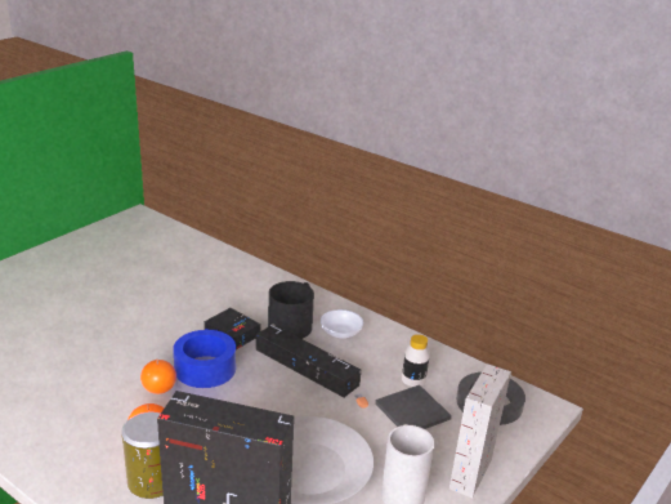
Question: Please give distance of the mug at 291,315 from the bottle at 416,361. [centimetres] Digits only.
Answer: 25

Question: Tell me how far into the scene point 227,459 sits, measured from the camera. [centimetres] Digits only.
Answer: 103

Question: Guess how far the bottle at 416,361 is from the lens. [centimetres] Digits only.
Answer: 140

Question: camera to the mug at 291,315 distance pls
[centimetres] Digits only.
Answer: 150

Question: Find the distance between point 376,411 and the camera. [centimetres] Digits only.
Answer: 136

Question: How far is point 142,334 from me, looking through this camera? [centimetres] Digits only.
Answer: 152

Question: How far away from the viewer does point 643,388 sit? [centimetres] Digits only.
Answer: 256

